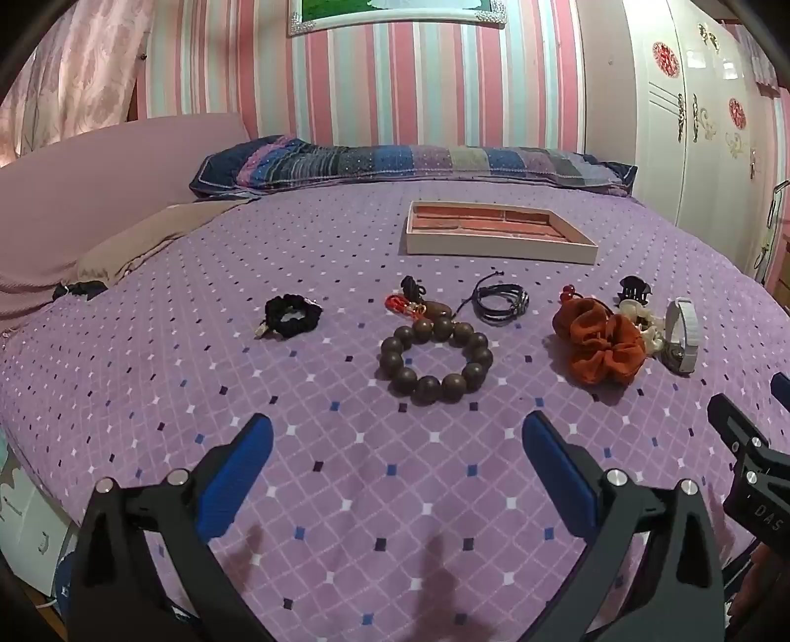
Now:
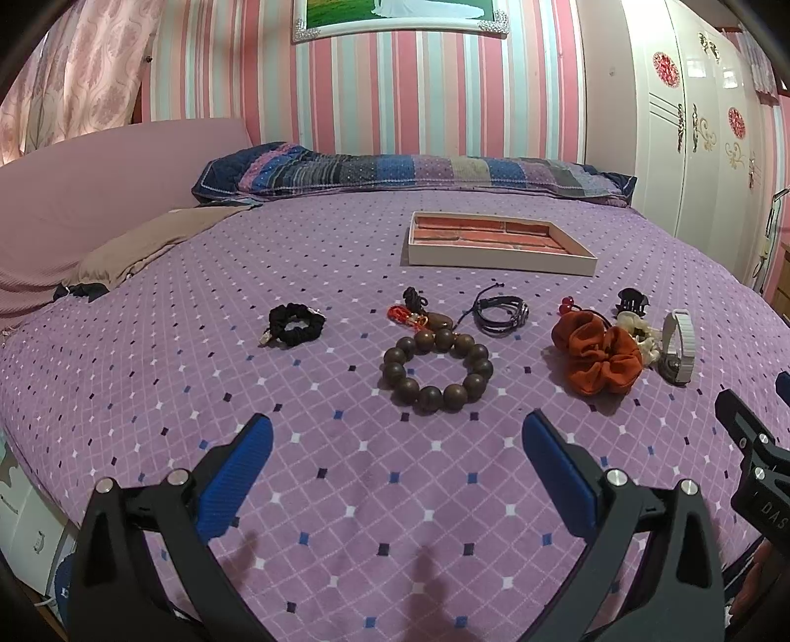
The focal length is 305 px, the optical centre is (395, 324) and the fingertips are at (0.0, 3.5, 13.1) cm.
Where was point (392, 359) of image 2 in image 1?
[390, 348]
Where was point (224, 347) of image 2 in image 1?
[221, 340]
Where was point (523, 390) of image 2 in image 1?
[523, 379]
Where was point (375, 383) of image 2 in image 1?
[371, 373]
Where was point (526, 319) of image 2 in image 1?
[526, 307]
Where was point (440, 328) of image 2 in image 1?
[438, 317]
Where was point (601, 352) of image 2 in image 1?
[603, 341]
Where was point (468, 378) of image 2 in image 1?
[468, 367]
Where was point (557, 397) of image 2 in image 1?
[559, 387]
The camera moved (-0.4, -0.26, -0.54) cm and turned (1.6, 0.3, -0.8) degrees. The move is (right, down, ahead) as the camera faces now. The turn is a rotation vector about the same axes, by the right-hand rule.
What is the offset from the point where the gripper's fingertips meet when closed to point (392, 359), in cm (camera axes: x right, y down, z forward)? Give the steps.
Match in image 1: (390, 348)
Lens distortion: small
With the camera's turn undone = (390, 348) rotated by (-1.6, -0.3, 0.8) degrees = (388, 357)
Parallax in x = 388 − 392 = -4 px, too small to triangulate
Depth by eye ≈ 26.0 cm
Right of the camera = (x − centre x) × depth / focal length = (392 − 395) × 26.0 / 305 = -0.3 cm
Down from the camera = (y − centre y) × depth / focal length = (359 − 324) × 26.0 / 305 = 3.0 cm
Offset = (right, down, depth) − fingertips = (-0.3, 3.0, 26.0) − (0.0, 3.5, 13.1) = (-0.3, -0.5, 12.9) cm
Between the fingers? no
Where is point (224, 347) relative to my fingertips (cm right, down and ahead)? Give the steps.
Match in image 1: (221, 340)
Lens distortion: too large to triangulate
Depth by eye ≈ 29.4 cm
Right of the camera ≈ -18.6 cm
Down from the camera ≈ 2.6 cm
Offset = (right, down, depth) − fingertips = (-18.6, 2.6, 29.4) − (0.0, 3.5, 13.1) = (-18.6, -0.9, 16.3) cm
Between the fingers? no
